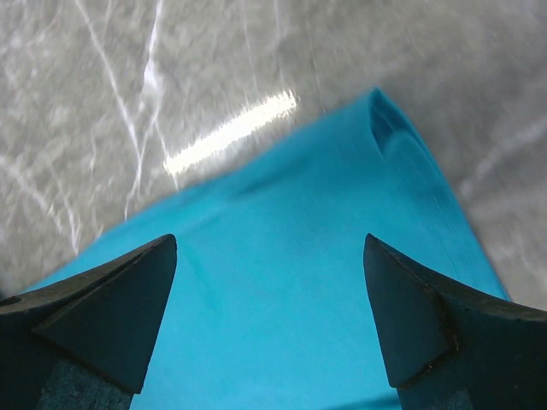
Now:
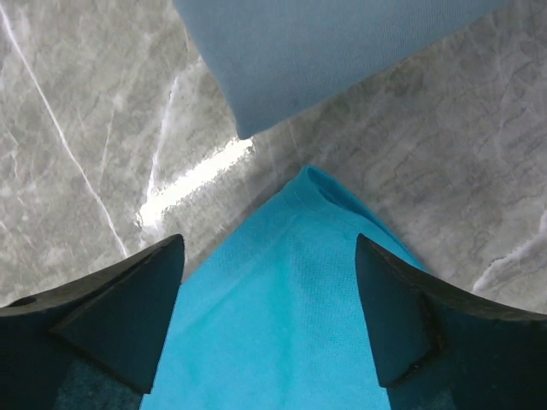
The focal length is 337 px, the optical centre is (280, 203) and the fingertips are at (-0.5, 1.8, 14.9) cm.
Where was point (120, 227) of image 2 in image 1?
[121, 86]
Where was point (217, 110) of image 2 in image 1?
out of view
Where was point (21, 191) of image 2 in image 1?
[30, 43]
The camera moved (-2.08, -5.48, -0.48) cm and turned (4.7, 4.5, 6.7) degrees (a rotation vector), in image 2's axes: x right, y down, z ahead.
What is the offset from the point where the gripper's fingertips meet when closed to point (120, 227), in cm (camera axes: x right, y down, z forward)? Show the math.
Same point in image 1: (121, 86)
Lens distortion: small
Corrected for the turn = (121, 86) rotated by (-4.7, -4.5, -6.7) degrees = (80, 133)
Disparity in y = 133 - 227 = -94 px
Pixels from centre = 133 - 203 = -70 px
Depth = (focal length × move down - pixels from centre × move ahead) / disparity = (337 × (-5.48) - (-70) × (-0.48)) / (-94) = (-1846.76 - 33.6) / (-94) = -1880.36 / (-94) = 20.0 cm
Right of the camera = (x - centre x) × depth / focal length = (120 - 280) × 20.0 / 337 = -9.5 cm
Down from the camera = (y - centre y) × depth / focal length = (227 - 203) × 20.0 / 337 = 1.4 cm
Offset = (right, down, depth) - fingertips = (-9.5, 1.4, 20.0) - (-0.5, 1.8, 14.9) = (-9.0, -0.4, 5.1) cm
Would the fingertips close on that exact spot? no
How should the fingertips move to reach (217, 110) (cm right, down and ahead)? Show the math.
Same point in image 1: out of view, so can't triangulate
Depth ≈ 16.6 cm
Right of the camera = (x - centre x) × depth / focal length = (217 - 280) × 16.6 / 337 = -3.1 cm
Down from the camera = (y - centre y) × depth / focal length = (110 - 203) × 16.6 / 337 = -4.6 cm
Offset = (right, down, depth) - fingertips = (-3.1, -4.6, 16.6) - (-0.5, 1.8, 14.9) = (-2.6, -6.4, 1.7) cm
Would the fingertips close on that exact spot? no
